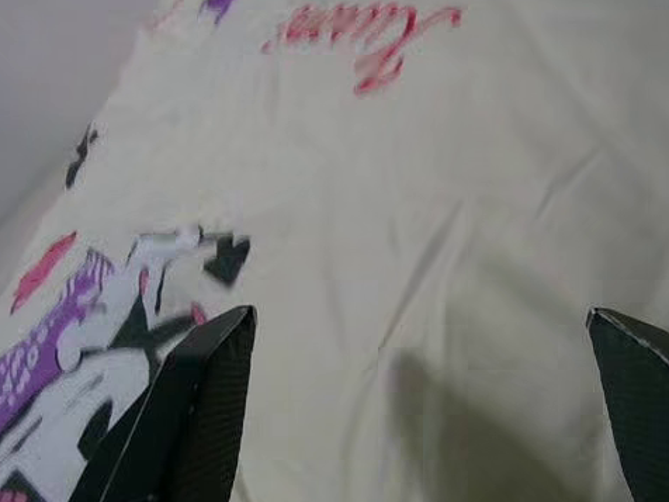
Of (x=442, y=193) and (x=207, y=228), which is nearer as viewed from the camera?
(x=442, y=193)

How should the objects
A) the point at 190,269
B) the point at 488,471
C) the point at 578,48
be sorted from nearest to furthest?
the point at 488,471 < the point at 578,48 < the point at 190,269

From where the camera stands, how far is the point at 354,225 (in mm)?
182

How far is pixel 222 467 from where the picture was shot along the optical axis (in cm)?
8.9

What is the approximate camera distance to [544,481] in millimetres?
114

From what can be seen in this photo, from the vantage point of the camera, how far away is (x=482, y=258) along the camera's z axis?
14.3 centimetres

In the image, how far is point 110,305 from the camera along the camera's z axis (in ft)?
0.902

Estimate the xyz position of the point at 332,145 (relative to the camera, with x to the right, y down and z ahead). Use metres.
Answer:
(-0.001, -0.040, 0.218)

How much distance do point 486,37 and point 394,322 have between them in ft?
0.364

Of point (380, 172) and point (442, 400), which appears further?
point (380, 172)

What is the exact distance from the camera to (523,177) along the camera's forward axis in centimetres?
15.3

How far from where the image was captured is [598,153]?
14.4 cm

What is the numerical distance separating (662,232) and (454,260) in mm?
50

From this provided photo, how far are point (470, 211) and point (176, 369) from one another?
0.313ft

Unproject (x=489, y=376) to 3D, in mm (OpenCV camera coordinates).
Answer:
(36, 29, 130)

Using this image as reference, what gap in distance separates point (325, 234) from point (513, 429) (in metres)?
0.091

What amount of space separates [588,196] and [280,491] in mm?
110

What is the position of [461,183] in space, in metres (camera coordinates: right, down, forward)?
(0.037, -0.020, 0.163)

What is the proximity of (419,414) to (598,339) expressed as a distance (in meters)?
0.048

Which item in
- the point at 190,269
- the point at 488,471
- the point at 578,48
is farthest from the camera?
the point at 190,269

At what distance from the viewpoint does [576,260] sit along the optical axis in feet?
0.434

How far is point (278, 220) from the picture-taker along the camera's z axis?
0.217 m

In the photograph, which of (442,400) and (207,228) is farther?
(207,228)
